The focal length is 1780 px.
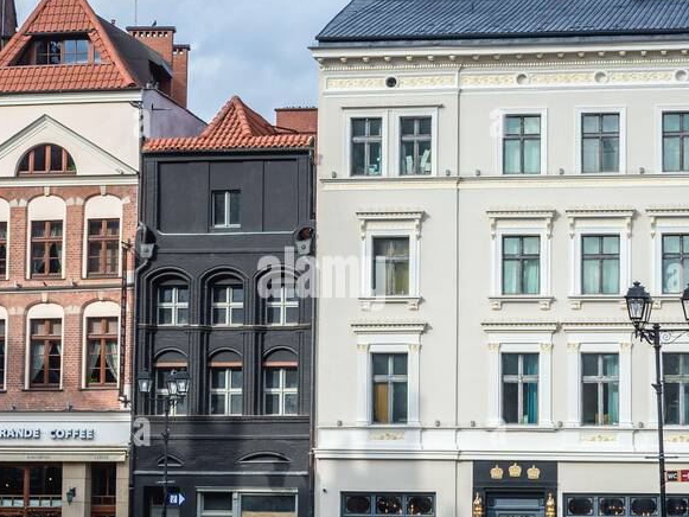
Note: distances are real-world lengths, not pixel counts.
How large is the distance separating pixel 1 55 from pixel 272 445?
48.5 ft

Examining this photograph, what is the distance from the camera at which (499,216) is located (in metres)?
49.7

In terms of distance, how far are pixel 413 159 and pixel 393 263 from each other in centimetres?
301

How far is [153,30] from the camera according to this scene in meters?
60.4

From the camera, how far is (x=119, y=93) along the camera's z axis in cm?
5242

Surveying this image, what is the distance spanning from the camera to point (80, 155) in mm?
52453

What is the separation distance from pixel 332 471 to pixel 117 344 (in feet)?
24.4

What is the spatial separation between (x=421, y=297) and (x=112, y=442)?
9855 mm

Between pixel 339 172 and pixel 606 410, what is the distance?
10043 millimetres

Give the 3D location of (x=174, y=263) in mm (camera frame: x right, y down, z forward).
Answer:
(-4885, 154, 51261)

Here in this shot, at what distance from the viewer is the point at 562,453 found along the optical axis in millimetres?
48556

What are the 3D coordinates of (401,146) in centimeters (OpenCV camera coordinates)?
(161, -316, 5052)

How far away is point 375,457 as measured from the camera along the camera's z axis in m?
49.1

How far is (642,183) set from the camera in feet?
162

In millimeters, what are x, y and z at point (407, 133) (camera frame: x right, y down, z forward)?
(1777, -3534, 50597)

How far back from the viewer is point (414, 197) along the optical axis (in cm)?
5024

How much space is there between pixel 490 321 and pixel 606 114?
21.9ft

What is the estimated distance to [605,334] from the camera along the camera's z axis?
160 ft
